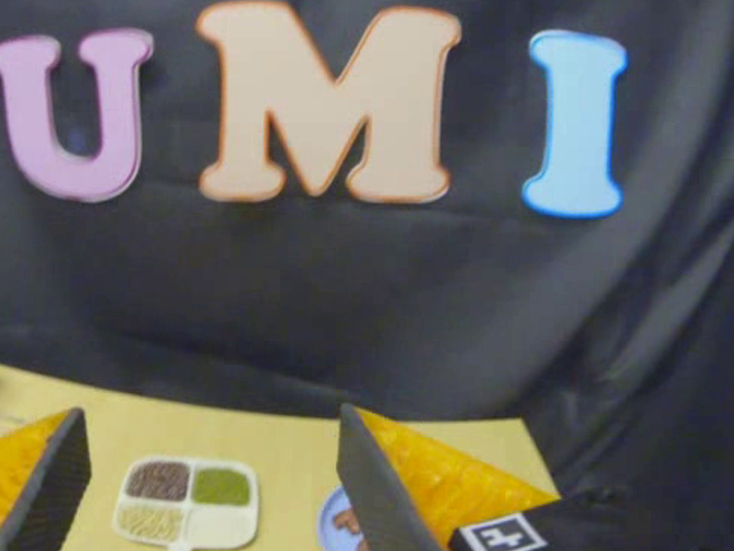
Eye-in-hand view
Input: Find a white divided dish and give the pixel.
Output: (186, 506)
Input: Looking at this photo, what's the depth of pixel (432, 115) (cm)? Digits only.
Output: 61.6
